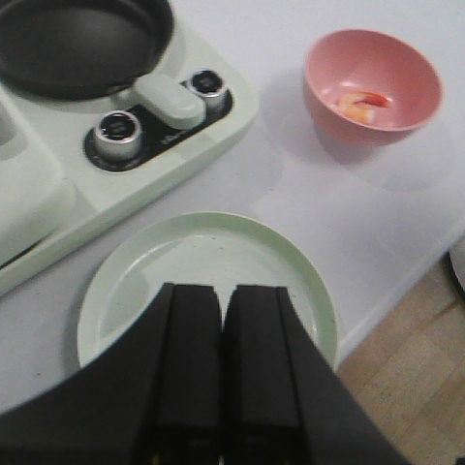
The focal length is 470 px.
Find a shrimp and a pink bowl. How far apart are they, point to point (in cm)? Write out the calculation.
Shrimp: at (353, 104), depth ≈ 49.4 cm
Pink bowl: at (353, 60), depth ≈ 49.9 cm
Offset across the image ≈ 4.7 cm
Depth offset = 49.9 - 49.4 = 0.5 cm
Distance = √(offset across the image² + depth offset²) = √(4.7² + 0.5²) = 4.7 cm
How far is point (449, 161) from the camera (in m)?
0.487
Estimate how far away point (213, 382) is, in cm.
8.0
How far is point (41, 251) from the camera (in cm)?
31.2
